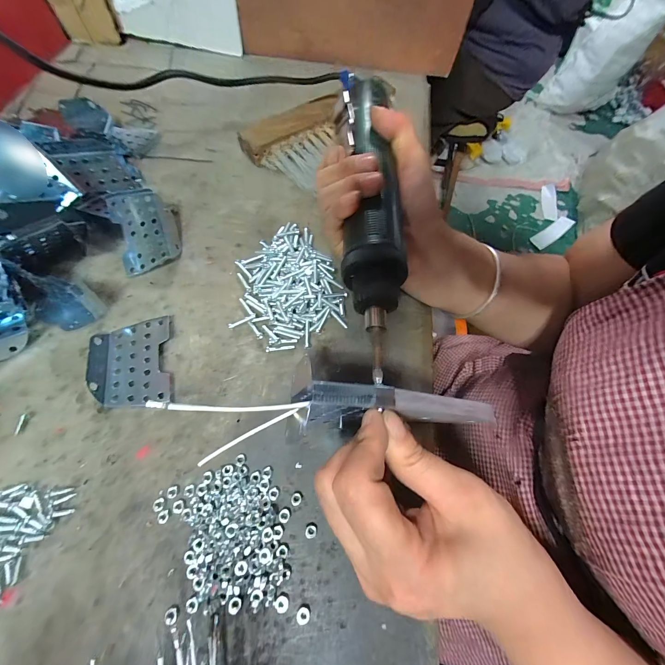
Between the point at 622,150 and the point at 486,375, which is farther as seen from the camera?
the point at 622,150

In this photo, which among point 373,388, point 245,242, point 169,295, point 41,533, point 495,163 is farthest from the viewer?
point 495,163

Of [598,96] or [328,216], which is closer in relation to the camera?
[328,216]

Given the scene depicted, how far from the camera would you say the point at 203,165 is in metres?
0.32

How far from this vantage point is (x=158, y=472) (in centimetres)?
20.0

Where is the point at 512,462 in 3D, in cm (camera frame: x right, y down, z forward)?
(17.3, 12.5, 28.7)

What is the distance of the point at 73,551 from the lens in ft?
0.59

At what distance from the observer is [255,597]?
6.81 inches

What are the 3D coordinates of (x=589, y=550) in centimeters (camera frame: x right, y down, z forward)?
(16.0, 13.6, 18.6)

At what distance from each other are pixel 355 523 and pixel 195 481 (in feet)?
0.42

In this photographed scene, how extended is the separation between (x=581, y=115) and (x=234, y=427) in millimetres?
2566

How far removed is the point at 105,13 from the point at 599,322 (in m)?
0.66

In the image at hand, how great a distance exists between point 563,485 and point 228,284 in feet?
0.98

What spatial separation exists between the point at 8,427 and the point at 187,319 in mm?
137

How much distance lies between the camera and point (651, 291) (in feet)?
0.61

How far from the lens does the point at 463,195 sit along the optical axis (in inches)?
59.30

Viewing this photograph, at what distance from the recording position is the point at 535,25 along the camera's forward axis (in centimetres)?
68.3

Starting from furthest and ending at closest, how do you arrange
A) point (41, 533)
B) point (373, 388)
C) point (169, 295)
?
point (169, 295), point (41, 533), point (373, 388)

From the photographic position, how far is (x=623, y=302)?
20.1 centimetres

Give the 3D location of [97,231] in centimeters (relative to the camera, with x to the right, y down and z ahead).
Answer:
(-21.6, -9.3, 27.5)

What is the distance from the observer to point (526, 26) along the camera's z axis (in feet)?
2.23

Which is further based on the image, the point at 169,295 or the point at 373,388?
the point at 169,295

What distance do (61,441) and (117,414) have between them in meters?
0.04
